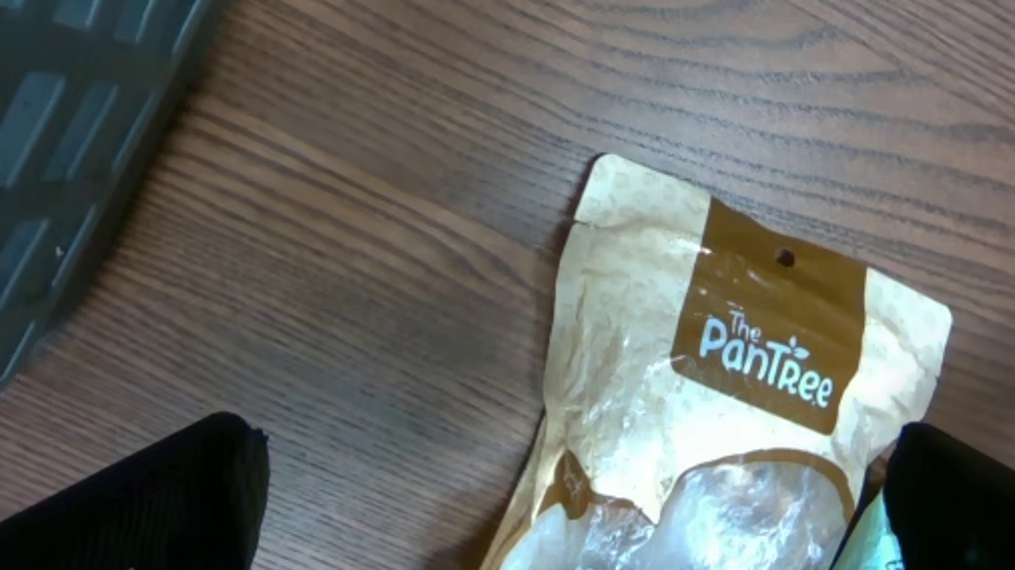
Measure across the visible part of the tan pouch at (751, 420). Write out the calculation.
Actual span ≈ 12.3 cm
Edges: (549, 368), (875, 453)
Apparent span = √((875 - 549)² + (453 - 368)²) = 337 px
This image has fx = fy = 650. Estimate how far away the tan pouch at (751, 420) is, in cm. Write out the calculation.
Depth = focal length · actual span / apparent span = 650 · 12.3 / 337 = 23.7 cm
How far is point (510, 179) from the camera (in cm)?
23.4
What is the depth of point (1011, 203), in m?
0.253
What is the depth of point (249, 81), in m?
0.222
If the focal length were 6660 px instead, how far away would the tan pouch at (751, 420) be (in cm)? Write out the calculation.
Depth = focal length · actual span / apparent span = 6660 · 12.3 / 337 = 243.1 cm
